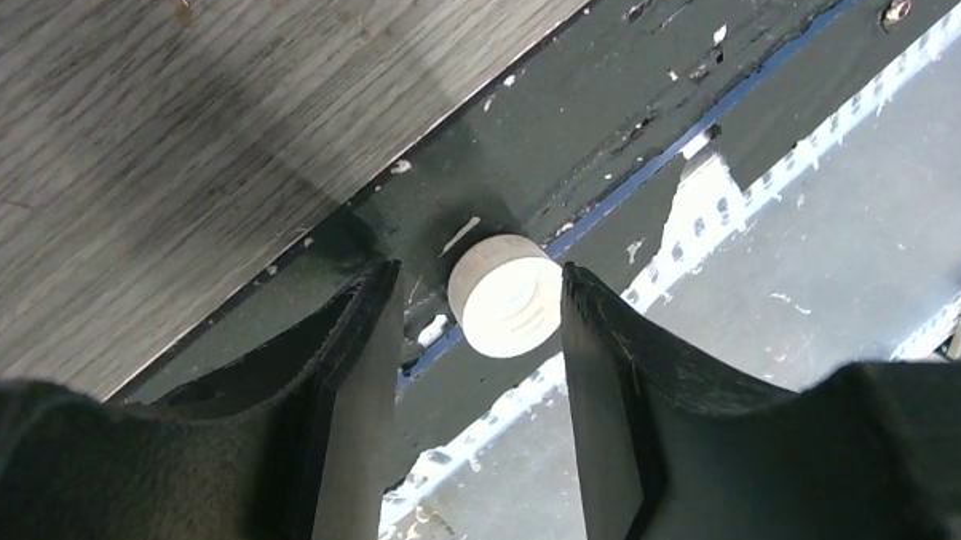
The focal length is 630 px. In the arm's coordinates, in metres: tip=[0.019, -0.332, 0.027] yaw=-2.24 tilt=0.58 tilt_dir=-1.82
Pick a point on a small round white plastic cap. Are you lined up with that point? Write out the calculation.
Small round white plastic cap: pixel (505, 281)
Going straight down, the gripper lands at: (449, 236)
Error right in the picture ≈ 0.010 m
Error up in the picture ≈ -0.011 m
Picture right, in the arm's axes = (cos(yaw), sin(yaw)) = (cos(-2.24), sin(-2.24)) = (-0.620, -0.784)
Picture up, in the arm's axes = (-sin(yaw), cos(yaw)) = (0.784, -0.620)
Move = error right × picture right + error up × picture up = 0.010 × (-0.620, -0.784) + (-0.011) × (0.784, -0.620) = (-0.015, -0.001) m
Goal = tip + move = (0.019, -0.332) + (-0.015, -0.001) = (0.004, -0.333) m
Length of the move = √((-0.015)² + (-0.001)²) = 0.015 m
Lined up (within 0.02 m)? 0.015 < 0.02, so yes
